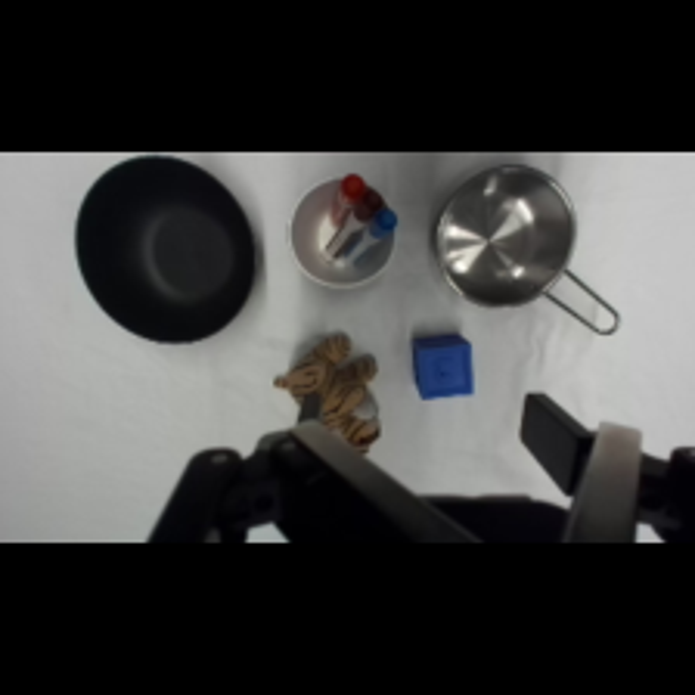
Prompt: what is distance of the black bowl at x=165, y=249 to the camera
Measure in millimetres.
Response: 431 mm

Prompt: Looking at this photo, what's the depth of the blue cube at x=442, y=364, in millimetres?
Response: 398 mm

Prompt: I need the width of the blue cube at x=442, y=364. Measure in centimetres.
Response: 5.5 cm

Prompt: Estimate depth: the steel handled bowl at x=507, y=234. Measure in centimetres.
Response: 41.4 cm

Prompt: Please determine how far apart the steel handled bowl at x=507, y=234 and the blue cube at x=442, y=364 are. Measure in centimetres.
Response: 16.3 cm

